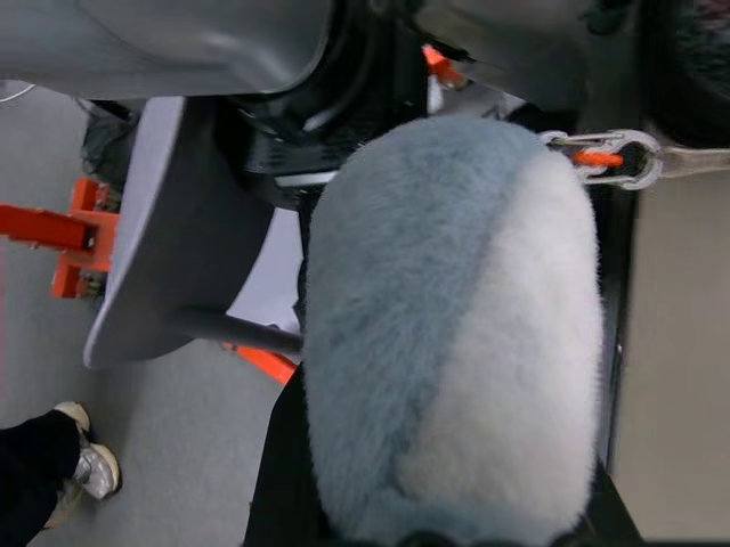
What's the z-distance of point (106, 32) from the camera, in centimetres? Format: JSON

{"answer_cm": 15.4}

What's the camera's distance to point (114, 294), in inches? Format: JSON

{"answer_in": 12.6}

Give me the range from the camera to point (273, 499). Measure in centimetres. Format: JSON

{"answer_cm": 6.1}

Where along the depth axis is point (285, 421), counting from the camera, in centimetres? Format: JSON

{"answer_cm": 6.8}

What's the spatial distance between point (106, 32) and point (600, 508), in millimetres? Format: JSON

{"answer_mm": 191}

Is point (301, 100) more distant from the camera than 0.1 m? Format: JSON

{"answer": true}

